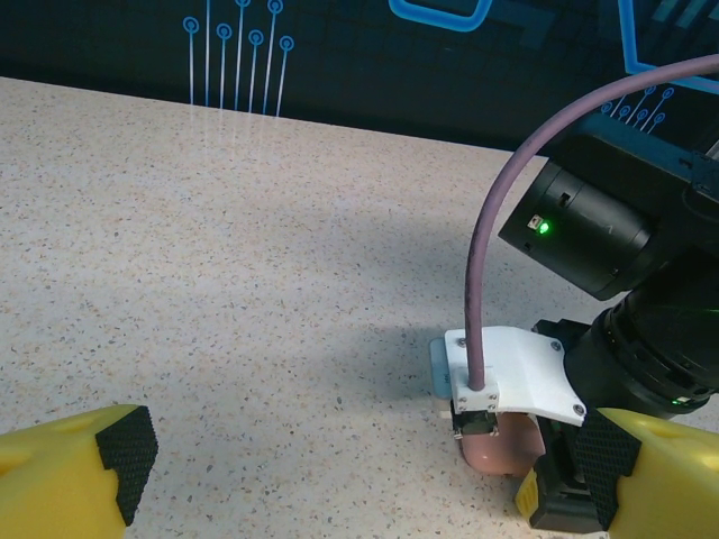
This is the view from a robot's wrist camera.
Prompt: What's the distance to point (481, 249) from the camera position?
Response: Around 18.5 centimeters.

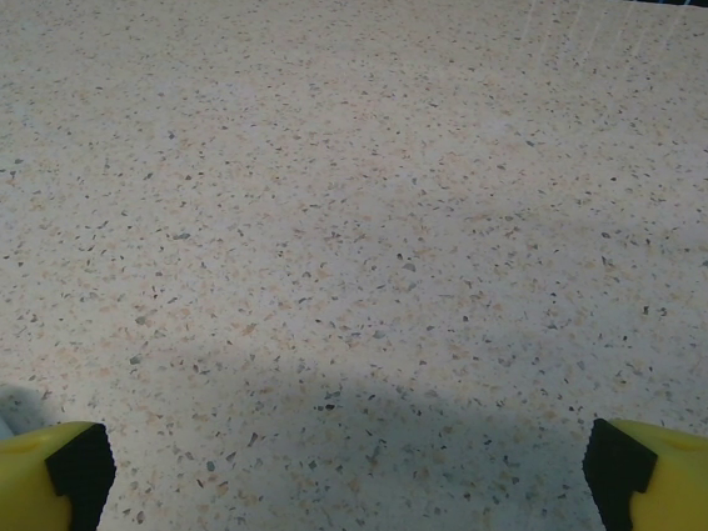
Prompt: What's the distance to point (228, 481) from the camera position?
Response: Around 15.3 centimeters.

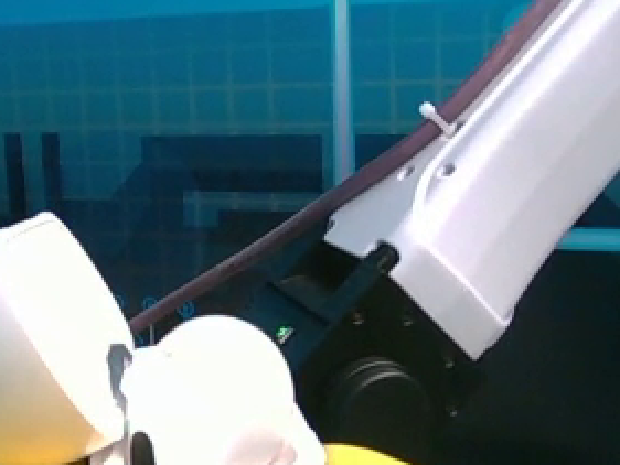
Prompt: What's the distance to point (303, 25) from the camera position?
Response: Around 73.9 centimeters.

